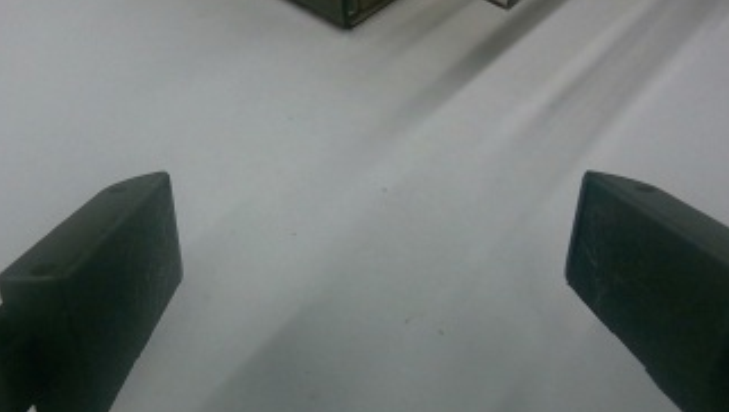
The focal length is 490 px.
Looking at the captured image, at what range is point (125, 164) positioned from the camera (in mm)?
151

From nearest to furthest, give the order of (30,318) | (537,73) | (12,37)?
(30,318)
(537,73)
(12,37)

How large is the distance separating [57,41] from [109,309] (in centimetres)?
16.9

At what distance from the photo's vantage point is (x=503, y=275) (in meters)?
0.125

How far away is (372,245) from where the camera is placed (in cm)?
13.1

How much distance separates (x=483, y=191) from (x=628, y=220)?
5.8 cm

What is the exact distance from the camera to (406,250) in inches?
5.12

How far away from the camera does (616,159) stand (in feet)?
0.479

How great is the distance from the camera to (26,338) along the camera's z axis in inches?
2.45

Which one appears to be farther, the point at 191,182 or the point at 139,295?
the point at 191,182

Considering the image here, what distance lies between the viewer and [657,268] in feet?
0.260

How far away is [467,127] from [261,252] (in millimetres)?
75

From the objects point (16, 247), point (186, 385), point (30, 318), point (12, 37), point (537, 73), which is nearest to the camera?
point (30, 318)

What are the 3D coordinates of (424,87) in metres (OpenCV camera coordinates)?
(0.020, -0.040, 0.168)

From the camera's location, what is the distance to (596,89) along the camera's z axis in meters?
0.164

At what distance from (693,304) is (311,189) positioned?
0.316 ft

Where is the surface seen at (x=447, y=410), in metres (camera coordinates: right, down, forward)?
(0.018, 0.044, 0.105)

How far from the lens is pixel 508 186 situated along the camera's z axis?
0.141 meters

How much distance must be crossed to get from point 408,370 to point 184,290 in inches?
2.35

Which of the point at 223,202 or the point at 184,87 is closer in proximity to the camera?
the point at 223,202

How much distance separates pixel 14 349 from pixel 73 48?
16.7cm

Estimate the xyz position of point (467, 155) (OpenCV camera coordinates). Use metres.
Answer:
(0.031, -0.015, 0.149)
